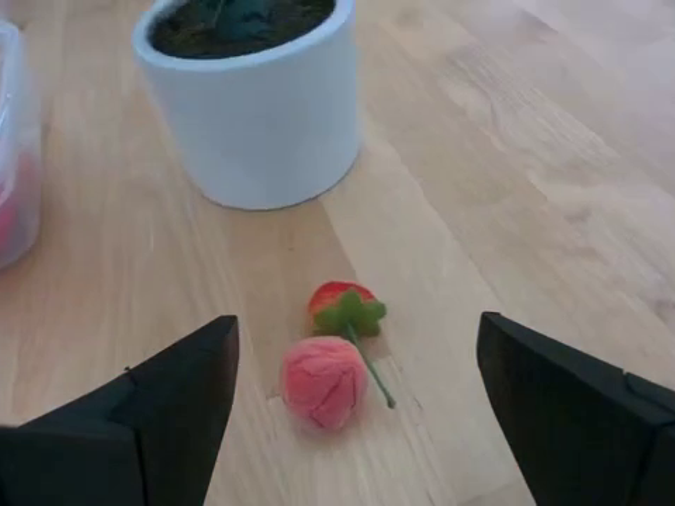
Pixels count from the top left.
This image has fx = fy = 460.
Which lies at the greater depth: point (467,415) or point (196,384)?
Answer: point (467,415)
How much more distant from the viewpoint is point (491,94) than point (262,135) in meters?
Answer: 0.078
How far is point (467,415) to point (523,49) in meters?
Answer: 0.241
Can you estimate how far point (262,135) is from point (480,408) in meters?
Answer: 0.130
